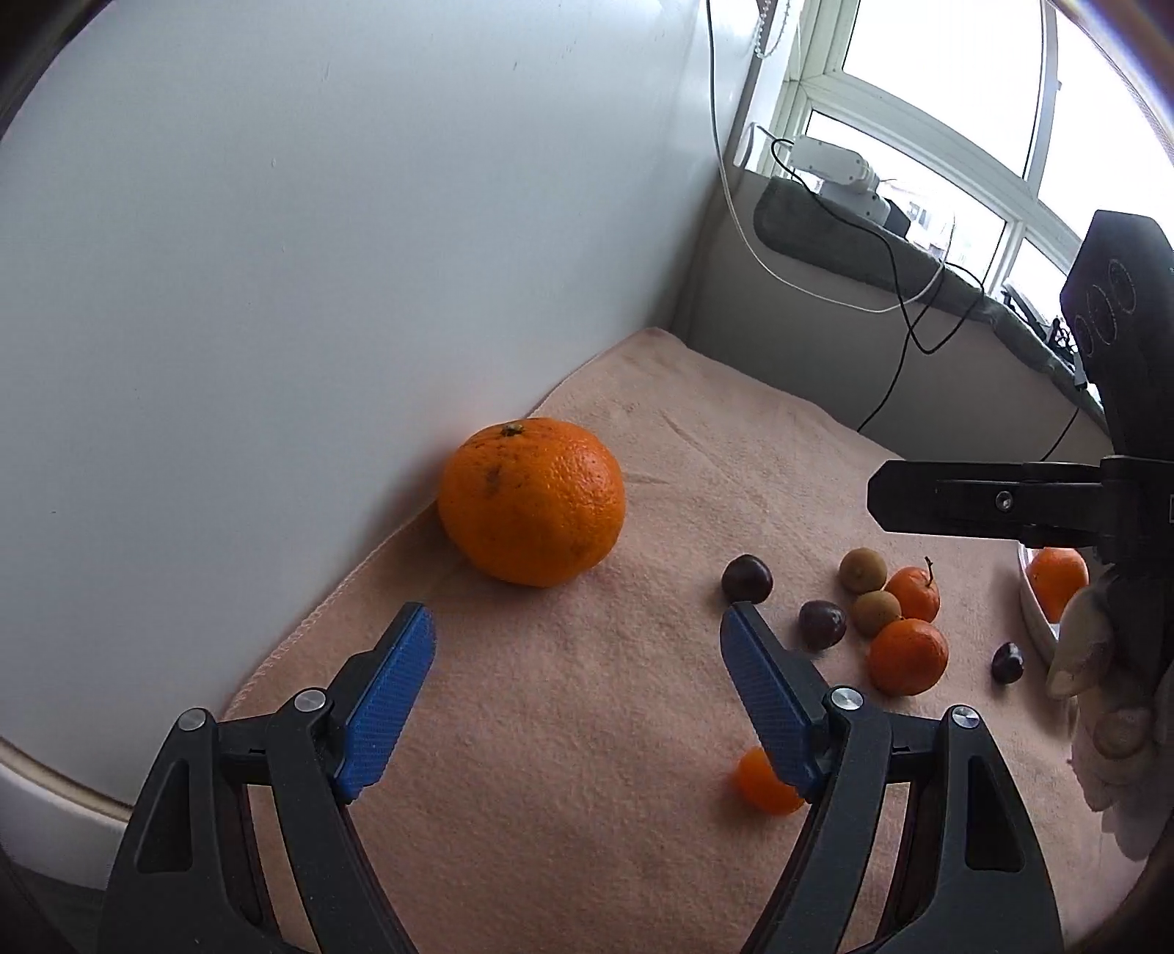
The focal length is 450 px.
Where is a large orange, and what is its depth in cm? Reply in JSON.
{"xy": [532, 494], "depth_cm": 14.8}
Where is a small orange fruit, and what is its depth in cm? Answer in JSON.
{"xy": [756, 780], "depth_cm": 11.7}
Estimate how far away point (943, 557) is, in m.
0.252
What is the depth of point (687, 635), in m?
0.172
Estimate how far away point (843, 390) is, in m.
0.460
